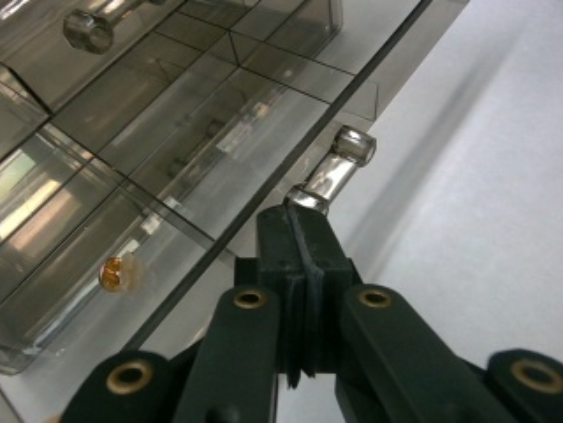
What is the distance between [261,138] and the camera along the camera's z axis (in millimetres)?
192

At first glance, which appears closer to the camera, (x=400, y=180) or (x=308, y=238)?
(x=308, y=238)

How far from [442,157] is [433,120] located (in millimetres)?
22

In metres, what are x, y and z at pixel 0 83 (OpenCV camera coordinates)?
(-0.078, -0.035, 0.100)

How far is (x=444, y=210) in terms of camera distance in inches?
6.15

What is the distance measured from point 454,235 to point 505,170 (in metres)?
0.04

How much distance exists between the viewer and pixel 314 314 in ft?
0.25

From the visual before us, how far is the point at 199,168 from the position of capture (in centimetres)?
18.3

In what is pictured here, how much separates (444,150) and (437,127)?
14 millimetres

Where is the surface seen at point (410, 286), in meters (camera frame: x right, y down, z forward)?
(0.047, 0.027, 0.143)

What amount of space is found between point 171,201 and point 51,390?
91 mm

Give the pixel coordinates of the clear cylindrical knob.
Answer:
(331, 166)

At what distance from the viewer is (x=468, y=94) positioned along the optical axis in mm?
186

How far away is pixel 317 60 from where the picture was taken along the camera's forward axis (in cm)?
21.8

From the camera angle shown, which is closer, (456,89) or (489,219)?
(489,219)

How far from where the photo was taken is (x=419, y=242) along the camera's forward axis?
0.497ft

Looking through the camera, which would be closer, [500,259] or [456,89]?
[500,259]

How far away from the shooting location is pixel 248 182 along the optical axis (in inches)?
7.03
